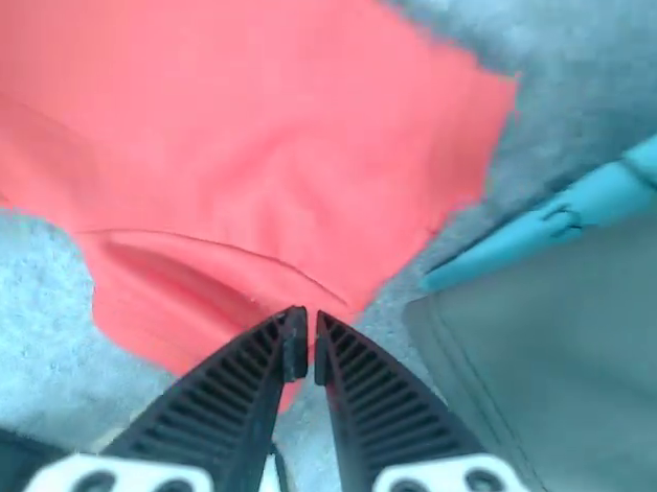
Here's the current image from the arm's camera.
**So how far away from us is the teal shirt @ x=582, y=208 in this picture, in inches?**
about 7.4 in

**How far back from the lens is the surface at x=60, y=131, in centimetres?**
about 21.1 cm

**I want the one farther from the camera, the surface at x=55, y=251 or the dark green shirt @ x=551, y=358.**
the surface at x=55, y=251

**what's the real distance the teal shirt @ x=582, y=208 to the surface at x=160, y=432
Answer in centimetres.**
about 17.3 cm

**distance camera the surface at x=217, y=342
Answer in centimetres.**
about 24.7 cm

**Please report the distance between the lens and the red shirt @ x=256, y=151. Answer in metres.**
about 0.214 m

